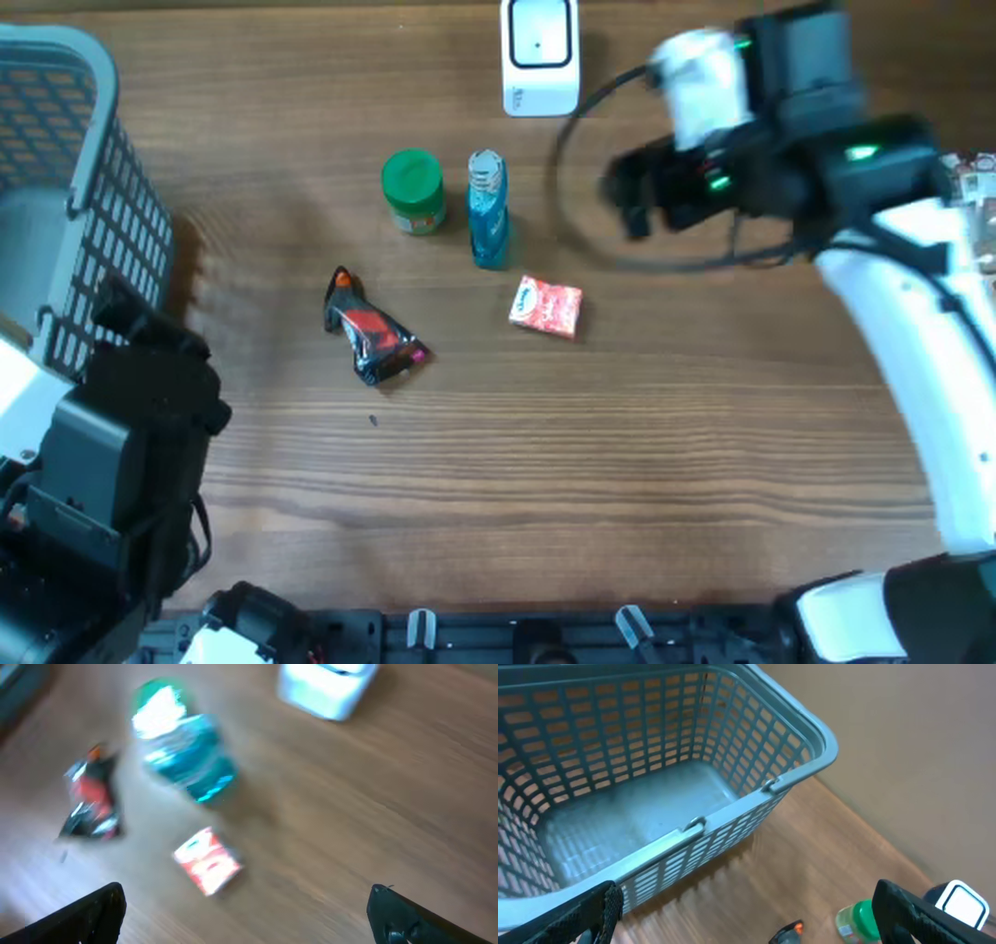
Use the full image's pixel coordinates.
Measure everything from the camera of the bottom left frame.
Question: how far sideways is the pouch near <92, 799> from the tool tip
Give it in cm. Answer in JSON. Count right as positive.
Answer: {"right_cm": -22.0}

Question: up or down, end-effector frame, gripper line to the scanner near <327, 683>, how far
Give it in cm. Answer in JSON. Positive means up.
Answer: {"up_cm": 7.7}

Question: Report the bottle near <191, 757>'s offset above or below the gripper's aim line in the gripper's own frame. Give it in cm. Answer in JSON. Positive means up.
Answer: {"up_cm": 1.2}

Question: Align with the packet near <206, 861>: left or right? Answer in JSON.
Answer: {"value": "left"}

